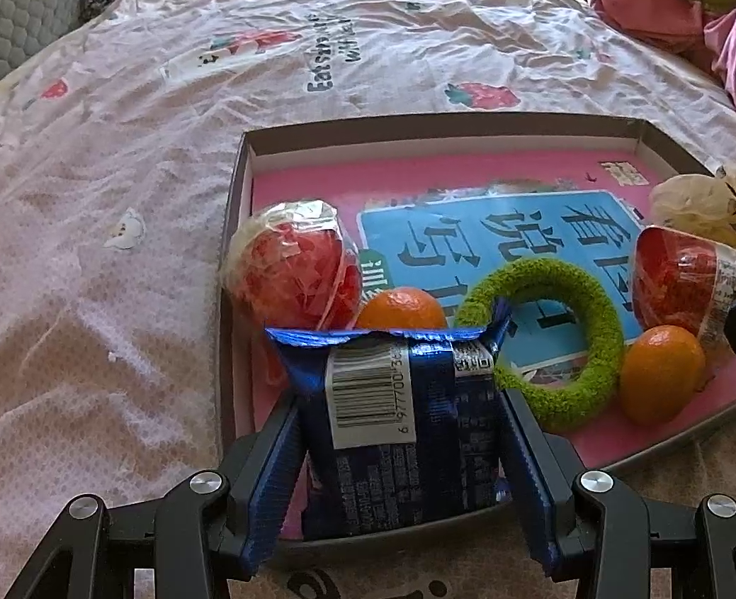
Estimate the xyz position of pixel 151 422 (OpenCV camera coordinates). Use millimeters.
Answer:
(-87, 49, 154)

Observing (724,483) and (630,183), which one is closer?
(724,483)

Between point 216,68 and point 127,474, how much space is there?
0.38 m

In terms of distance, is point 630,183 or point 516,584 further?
point 630,183

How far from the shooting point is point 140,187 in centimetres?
24.1

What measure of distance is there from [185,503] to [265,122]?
296mm

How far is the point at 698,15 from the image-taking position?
21.26 inches

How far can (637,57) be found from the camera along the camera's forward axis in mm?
486

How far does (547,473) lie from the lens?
0.252 feet

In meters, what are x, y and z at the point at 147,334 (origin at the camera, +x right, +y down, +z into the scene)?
(-0.100, 0.016, 0.179)

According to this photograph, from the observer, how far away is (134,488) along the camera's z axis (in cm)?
13.6

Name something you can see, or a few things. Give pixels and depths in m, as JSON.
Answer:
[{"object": "tray", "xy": [442, 128], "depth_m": 0.267}]

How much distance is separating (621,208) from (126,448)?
0.976ft

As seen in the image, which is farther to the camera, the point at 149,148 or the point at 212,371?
the point at 149,148

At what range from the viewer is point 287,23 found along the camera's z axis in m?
0.48

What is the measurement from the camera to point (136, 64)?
389 mm

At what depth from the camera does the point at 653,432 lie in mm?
142

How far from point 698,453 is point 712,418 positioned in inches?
1.40
